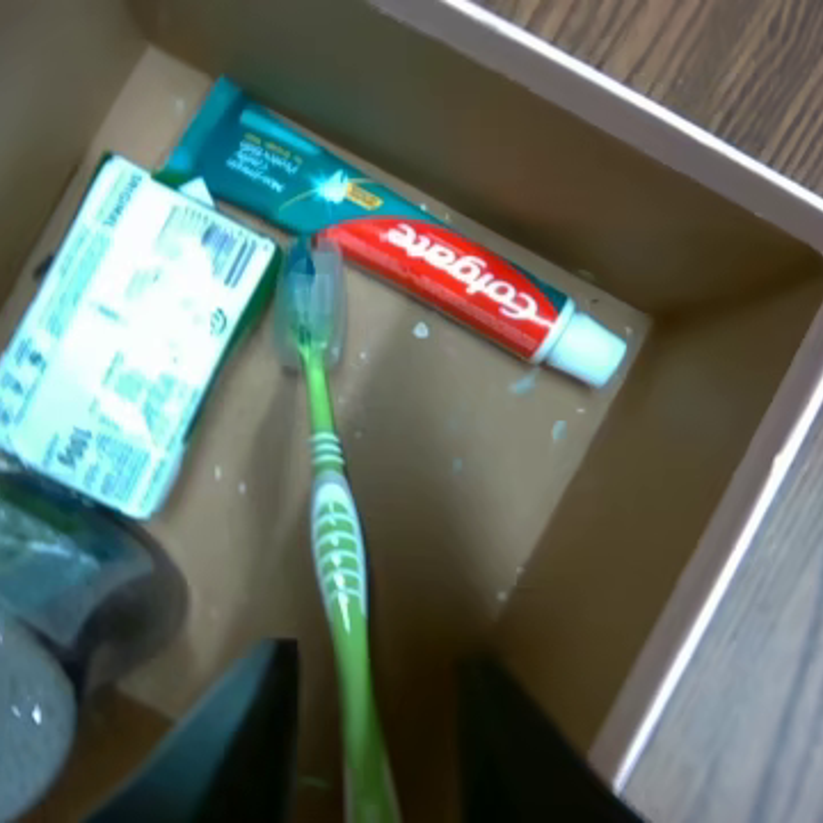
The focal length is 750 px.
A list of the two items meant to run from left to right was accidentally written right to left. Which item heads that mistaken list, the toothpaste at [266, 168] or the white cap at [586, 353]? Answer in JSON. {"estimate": "the white cap"}
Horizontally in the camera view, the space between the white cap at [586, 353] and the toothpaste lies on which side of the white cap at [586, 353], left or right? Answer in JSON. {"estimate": "left"}
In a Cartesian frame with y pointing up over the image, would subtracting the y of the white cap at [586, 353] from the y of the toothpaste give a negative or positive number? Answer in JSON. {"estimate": "positive"}
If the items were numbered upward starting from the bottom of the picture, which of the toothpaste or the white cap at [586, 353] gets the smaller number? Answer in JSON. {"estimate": "the white cap"}
